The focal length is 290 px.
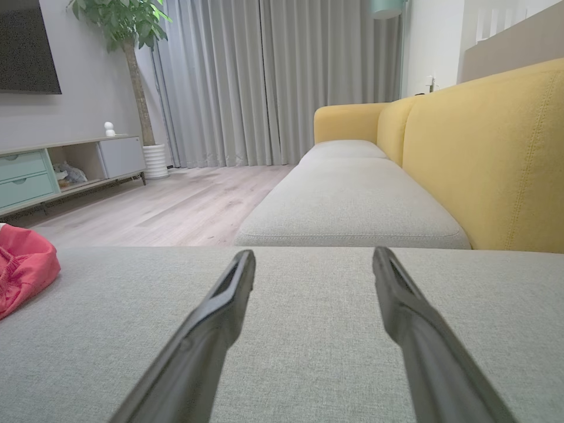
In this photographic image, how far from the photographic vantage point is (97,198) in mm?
2747

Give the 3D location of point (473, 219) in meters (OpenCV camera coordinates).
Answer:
(0.445, 0.017, 0.636)

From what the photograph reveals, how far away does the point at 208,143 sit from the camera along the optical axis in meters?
4.035

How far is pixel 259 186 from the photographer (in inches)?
107.71

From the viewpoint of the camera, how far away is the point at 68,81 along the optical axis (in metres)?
2.730

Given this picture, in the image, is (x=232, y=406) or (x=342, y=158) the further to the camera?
(x=342, y=158)

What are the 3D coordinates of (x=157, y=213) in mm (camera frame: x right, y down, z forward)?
(-870, 20, 2136)

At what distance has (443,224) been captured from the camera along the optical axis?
0.640 m

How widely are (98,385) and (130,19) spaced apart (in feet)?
11.832

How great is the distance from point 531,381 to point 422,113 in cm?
119.7

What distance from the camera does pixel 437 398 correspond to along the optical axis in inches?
2.30

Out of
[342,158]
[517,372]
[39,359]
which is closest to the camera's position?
[517,372]

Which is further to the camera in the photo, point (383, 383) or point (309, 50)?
point (309, 50)

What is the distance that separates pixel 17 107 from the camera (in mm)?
2316

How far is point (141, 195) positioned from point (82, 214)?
531 mm

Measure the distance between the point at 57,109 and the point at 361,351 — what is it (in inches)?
127.30

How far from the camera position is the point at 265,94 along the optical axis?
12.201 ft

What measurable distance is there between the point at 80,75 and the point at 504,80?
3358 mm

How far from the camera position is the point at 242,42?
3.603 m

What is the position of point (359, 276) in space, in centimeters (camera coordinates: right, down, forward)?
(10.2, 8.5, 36.9)

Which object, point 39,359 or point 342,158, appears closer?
point 39,359

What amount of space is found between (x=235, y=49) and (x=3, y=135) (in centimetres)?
245.0

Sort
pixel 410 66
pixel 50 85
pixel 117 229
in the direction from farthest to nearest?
1. pixel 410 66
2. pixel 50 85
3. pixel 117 229
